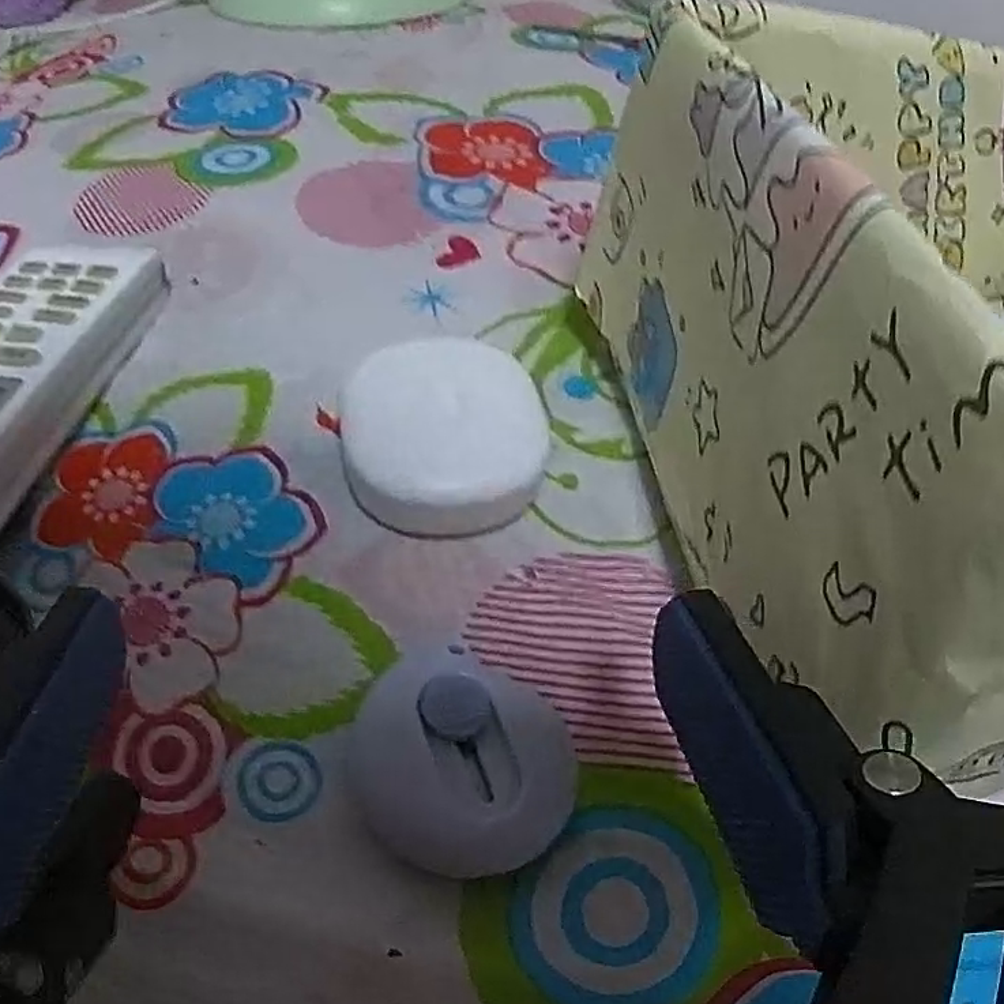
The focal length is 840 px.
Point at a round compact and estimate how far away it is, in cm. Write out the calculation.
Location: (443, 421)
Endpoints: (341, 437), (549, 437)
Size in pixels = 549 - 341 = 208 px
Physical size: about 4.5 cm
Distance = focal length * physical size / size in pixels = 840 * 4.5 / 208 = 18.2 cm
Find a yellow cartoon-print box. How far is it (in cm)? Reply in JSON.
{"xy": [828, 194], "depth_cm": 10.3}
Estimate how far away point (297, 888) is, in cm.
12.1
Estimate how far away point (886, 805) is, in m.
0.06
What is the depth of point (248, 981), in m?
0.11
